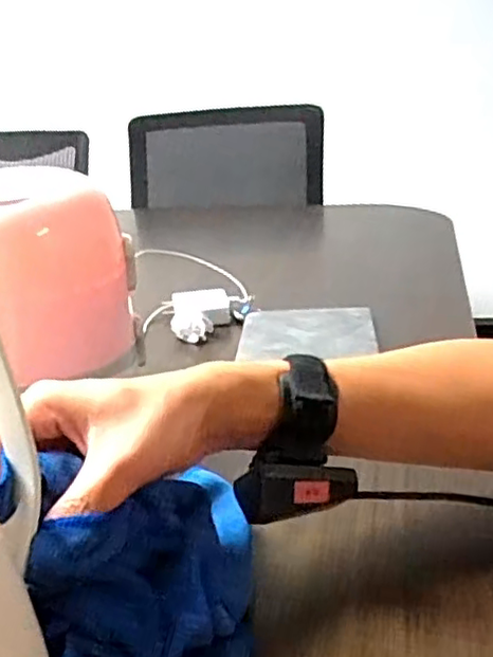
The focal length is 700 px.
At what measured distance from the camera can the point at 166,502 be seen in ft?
1.23

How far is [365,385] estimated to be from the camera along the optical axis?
40.8 cm

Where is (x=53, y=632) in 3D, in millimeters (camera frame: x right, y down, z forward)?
(-88, 139, 305)

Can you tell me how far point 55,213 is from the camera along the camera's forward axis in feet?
1.66

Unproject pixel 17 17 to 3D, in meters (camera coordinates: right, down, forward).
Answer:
(-0.476, -0.640, 1.474)

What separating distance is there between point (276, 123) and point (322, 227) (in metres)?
0.43

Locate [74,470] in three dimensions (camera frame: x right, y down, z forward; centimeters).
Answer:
(-8.4, 6.9, 33.3)

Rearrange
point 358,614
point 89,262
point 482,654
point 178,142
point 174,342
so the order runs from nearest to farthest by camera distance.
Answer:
point 482,654 < point 358,614 < point 89,262 < point 174,342 < point 178,142

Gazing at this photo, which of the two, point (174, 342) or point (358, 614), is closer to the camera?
point (358, 614)

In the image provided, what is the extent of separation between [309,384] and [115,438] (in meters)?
0.12

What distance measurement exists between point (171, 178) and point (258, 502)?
1.60 metres

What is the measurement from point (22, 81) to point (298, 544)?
1.47m

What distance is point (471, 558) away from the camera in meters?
0.43

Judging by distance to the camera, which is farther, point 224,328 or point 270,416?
point 224,328

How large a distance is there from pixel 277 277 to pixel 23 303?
0.93m

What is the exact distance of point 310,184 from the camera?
1930 mm

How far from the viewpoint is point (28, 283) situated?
0.51 m

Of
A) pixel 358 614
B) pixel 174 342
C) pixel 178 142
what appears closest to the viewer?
pixel 358 614

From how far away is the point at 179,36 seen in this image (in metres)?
1.44

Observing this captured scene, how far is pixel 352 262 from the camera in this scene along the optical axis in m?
1.39

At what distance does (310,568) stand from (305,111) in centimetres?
136.7

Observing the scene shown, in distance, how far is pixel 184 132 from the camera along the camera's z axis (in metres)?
1.75

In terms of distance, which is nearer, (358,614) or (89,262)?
(358,614)
